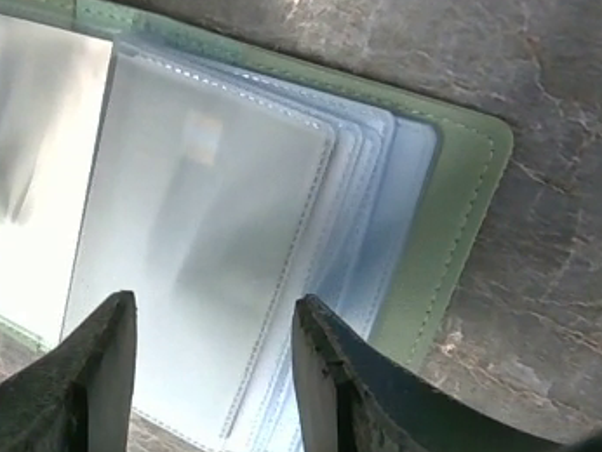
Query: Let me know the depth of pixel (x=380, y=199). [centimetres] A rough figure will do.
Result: I'd estimate 15 cm.
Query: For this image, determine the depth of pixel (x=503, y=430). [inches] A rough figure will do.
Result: That's 3 in.
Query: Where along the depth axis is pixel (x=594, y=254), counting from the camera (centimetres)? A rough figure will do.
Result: About 14 cm.
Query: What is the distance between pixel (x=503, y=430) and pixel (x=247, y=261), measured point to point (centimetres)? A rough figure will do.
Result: Just about 9 cm.
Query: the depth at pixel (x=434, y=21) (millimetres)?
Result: 138 mm.
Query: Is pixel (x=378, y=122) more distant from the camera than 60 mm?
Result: Yes.
